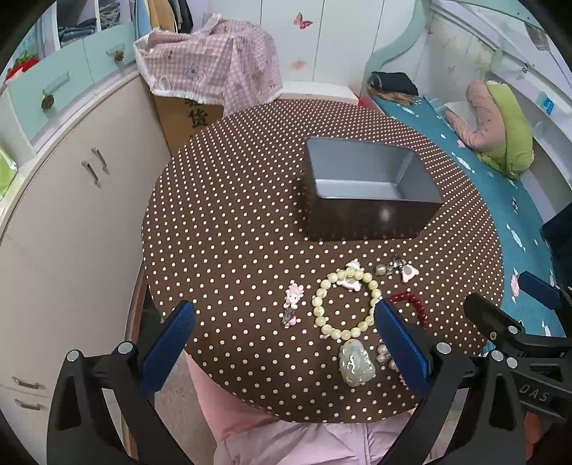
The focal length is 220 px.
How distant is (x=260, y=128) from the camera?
1.168 ft

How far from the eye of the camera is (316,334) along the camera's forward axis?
0.609 feet

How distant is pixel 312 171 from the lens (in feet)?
0.647

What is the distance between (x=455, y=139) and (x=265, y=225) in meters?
1.492

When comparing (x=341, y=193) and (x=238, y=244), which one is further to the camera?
(x=341, y=193)

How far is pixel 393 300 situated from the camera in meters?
0.202

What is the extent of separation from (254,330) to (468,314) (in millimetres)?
174

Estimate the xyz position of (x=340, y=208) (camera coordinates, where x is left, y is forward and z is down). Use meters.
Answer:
(-0.048, 0.191, -0.028)

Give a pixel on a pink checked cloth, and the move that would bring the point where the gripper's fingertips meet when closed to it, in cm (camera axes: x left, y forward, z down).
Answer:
(211, 72), offset (30.1, 52.9, -70.6)

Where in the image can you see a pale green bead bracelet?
[345,304]

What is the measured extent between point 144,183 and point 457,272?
1.145 metres

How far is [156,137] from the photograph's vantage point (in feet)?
2.972

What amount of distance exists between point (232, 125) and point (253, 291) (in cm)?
31.4

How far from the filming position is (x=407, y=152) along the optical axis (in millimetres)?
239

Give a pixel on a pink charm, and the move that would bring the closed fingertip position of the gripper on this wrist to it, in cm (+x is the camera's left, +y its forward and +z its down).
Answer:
(293,304), offset (-0.7, 6.6, 2.4)

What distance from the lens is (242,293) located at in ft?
0.670

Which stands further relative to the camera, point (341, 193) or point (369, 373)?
point (341, 193)

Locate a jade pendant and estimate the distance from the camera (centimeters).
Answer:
(355, 362), 16.4 centimeters

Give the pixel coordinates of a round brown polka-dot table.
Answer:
[228,222]

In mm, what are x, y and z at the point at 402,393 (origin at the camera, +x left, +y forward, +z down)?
(-110, 151, 145)

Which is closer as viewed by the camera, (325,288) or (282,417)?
(282,417)

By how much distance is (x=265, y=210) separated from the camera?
0.846 feet

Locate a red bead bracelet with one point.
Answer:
[409,300]
